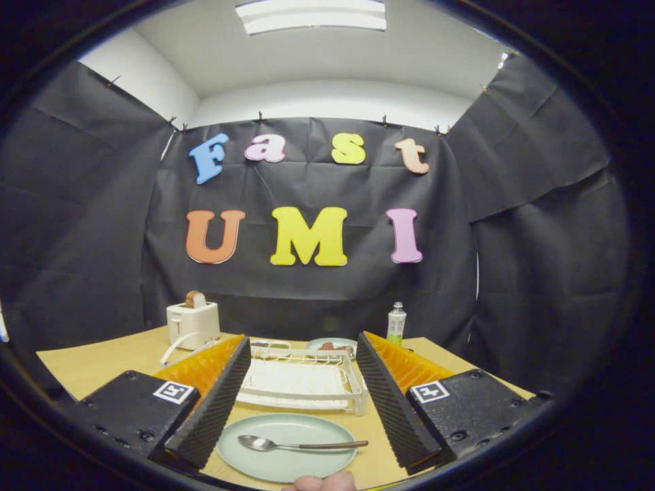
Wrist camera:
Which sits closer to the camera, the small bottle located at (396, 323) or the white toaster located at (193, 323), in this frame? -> the white toaster
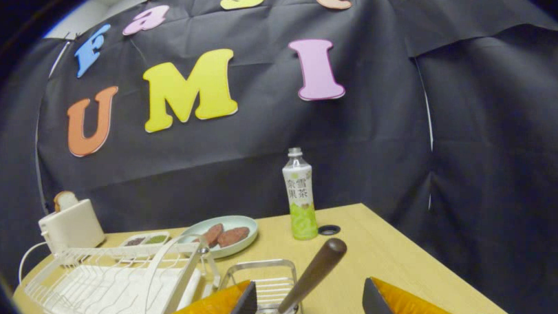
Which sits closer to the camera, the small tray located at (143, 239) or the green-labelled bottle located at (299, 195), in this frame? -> the green-labelled bottle
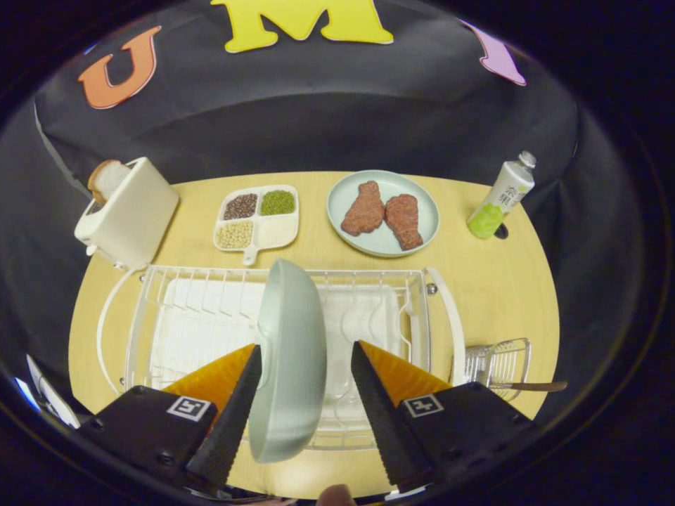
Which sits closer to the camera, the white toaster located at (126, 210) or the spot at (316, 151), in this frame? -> the white toaster located at (126, 210)
